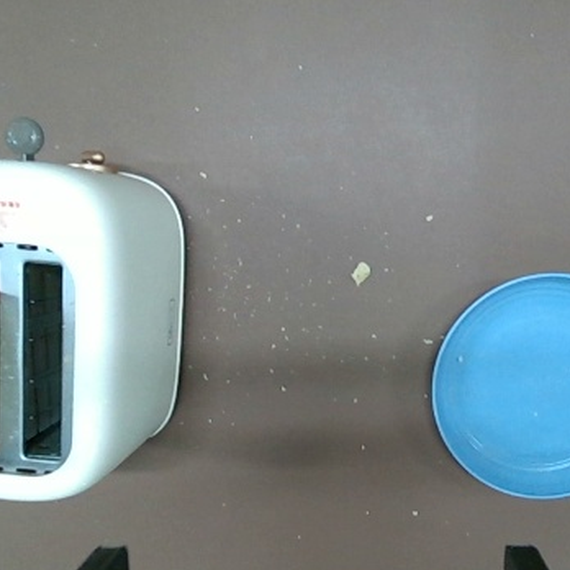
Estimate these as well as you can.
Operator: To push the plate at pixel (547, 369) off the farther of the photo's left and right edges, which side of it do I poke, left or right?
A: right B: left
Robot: A: right
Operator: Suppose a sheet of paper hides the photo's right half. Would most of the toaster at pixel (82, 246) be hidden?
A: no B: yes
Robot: A: no
